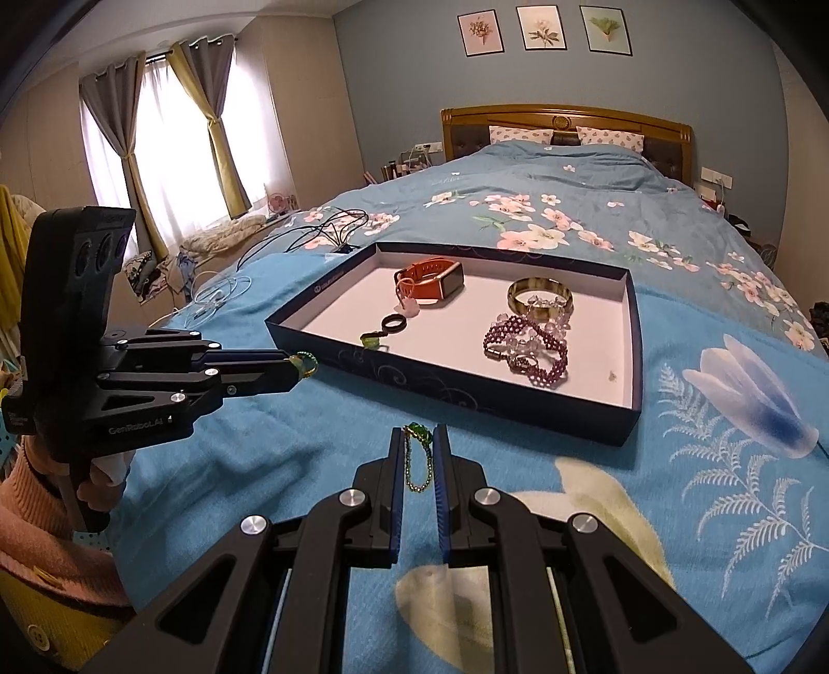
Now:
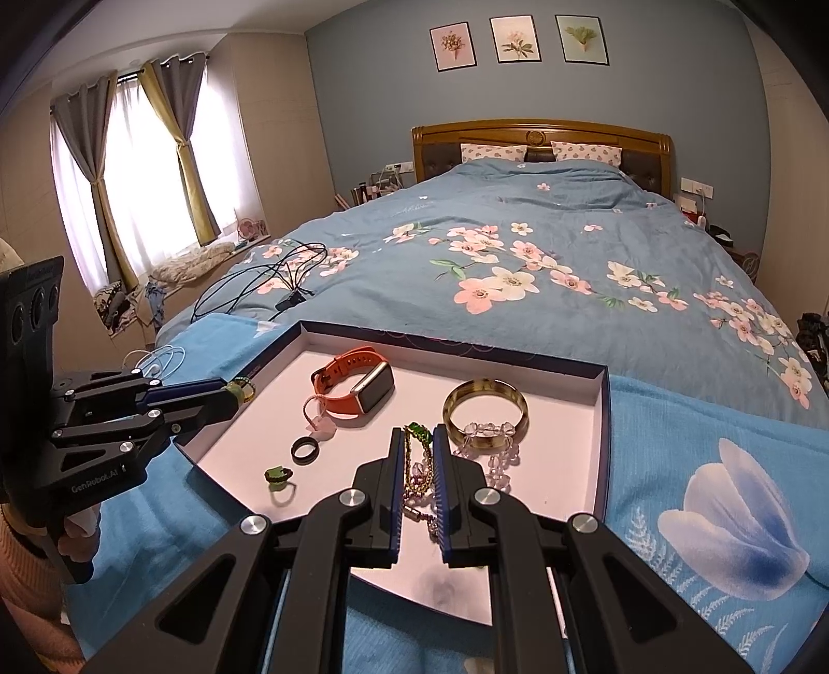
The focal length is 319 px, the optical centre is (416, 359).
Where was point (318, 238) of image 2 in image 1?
[358, 205]
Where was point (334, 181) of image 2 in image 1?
[363, 159]
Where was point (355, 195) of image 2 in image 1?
[385, 172]
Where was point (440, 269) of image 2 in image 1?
[482, 223]
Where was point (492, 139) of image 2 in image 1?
[520, 122]
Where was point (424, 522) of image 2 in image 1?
[503, 362]
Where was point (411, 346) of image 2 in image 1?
[476, 256]
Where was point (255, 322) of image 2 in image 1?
[320, 254]
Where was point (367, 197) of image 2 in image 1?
[397, 175]
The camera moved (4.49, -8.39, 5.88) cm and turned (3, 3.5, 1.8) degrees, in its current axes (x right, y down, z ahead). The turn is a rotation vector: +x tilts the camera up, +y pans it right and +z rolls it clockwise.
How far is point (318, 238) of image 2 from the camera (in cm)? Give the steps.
Match in image 1: (358, 205)
Lens distortion: too large to triangulate
Depth ≈ 107.0 cm
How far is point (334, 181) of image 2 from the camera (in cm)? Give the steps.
Match in image 1: (363, 159)
Lens distortion: too large to triangulate
Depth ≈ 257.7 cm
